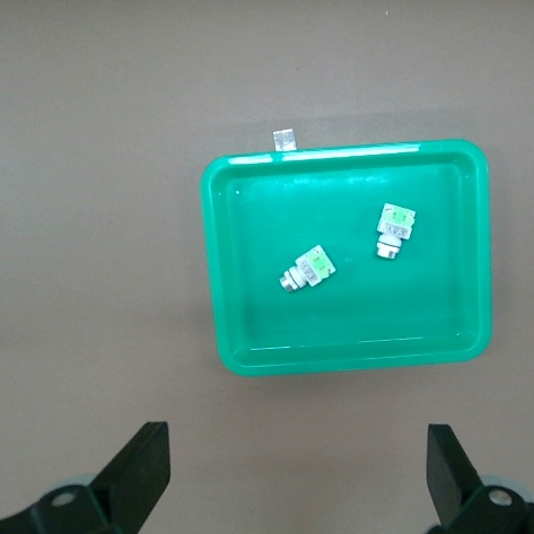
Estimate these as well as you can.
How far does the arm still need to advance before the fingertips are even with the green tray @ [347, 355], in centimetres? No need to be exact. 37
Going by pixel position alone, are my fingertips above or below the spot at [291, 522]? Above.
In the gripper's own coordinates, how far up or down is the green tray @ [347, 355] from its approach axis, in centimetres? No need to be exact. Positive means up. -8
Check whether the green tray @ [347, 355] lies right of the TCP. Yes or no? Yes.
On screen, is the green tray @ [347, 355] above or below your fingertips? Above.
